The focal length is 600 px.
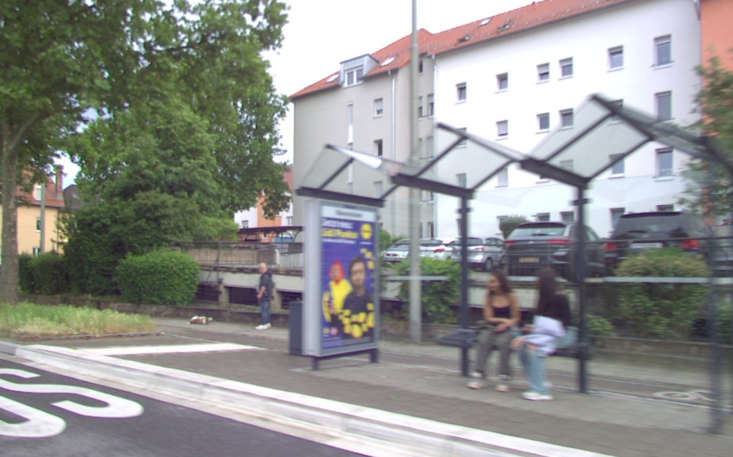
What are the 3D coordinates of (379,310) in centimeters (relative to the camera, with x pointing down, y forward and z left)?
(118, 875, -19)

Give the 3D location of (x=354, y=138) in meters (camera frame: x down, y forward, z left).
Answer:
(-5.88, 40.45, 0.86)

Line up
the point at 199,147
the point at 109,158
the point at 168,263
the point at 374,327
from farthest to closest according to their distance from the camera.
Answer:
the point at 109,158 → the point at 199,147 → the point at 168,263 → the point at 374,327

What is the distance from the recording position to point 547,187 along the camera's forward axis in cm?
3288

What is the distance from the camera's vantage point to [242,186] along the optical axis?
4837cm

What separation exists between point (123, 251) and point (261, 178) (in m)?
19.7

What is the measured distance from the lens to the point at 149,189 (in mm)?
26960

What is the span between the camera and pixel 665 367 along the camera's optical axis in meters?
9.49

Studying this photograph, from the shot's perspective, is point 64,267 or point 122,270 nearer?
point 122,270

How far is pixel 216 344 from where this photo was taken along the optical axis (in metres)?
10.8

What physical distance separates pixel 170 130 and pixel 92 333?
1715cm

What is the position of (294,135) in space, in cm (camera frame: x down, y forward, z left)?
(-667, 4405, 533)

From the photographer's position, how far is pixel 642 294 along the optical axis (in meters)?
11.3

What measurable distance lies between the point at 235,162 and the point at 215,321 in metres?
24.6

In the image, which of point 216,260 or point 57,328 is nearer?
point 57,328

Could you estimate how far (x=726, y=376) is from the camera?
28.4 ft

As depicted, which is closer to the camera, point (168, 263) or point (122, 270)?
point (168, 263)

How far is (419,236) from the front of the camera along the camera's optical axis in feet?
41.1

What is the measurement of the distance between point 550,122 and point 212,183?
18.2 m

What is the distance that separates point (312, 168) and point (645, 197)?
21855 millimetres

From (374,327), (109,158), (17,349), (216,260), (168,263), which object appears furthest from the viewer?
(109,158)

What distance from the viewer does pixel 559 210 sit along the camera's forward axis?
3240cm

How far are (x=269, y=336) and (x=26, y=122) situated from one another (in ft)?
25.7
